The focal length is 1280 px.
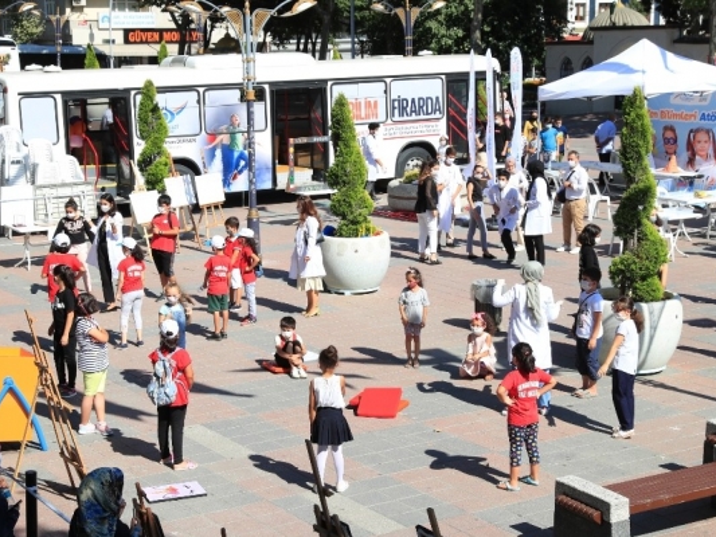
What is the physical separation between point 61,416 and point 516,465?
376 centimetres

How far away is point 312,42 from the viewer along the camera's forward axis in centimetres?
5841

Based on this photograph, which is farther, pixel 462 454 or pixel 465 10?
pixel 465 10

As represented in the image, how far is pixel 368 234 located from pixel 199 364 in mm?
4332

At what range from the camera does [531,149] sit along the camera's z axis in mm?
30470

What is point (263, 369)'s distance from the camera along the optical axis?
14.5 metres

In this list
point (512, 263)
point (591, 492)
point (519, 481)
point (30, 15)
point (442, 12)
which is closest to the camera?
point (591, 492)

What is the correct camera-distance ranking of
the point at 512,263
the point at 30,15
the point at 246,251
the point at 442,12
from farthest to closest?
the point at 30,15 > the point at 442,12 > the point at 512,263 > the point at 246,251

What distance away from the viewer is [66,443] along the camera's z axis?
33.3 ft

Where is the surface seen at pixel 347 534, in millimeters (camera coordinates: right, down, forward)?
(-63, 1572, 7563)

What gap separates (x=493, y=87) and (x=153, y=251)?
38.6ft

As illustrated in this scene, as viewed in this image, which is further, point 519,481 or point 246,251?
point 246,251

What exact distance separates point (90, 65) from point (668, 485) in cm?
3563

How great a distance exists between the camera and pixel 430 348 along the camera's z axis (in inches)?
606

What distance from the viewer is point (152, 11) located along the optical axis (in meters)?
69.3

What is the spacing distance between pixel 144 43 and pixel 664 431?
6160 centimetres

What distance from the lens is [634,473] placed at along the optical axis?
11140mm

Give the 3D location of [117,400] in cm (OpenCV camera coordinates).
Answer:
(-254, 140, 1349)

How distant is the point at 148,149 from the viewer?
22.7m

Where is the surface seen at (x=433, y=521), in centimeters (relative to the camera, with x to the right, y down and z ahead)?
(39, 131, 664)

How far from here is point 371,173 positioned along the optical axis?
26496 millimetres

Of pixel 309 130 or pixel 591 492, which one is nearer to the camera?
pixel 591 492

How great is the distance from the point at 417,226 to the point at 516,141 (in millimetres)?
2590
